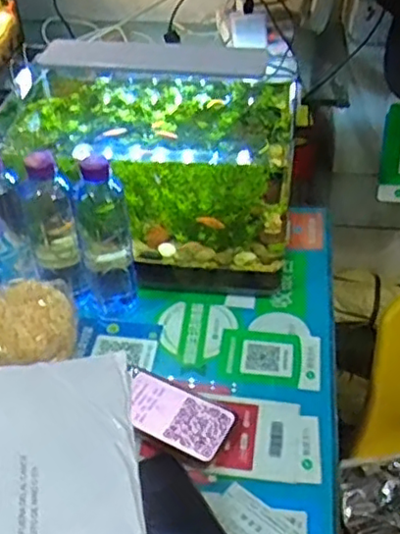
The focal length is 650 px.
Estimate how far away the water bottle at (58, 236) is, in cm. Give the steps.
Edges: (49, 150), (76, 301)
True span parallel to the image plane ≈ 18.3 cm
Span in the image = √((76 - 49)² + (301 - 150)²) = 153 px
Distance = focal length · true span / span in the image = 650 · 18.3 / 153 = 77.7 cm
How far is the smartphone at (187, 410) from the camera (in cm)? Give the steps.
Edges: (128, 370), (235, 422)
True span parallel to the image plane ≈ 12.9 cm
Span in the image = √((235 - 128)² + (422 - 370)²) = 119 px
Distance = focal length · true span / span in the image = 650 · 12.9 / 119 = 70.5 cm
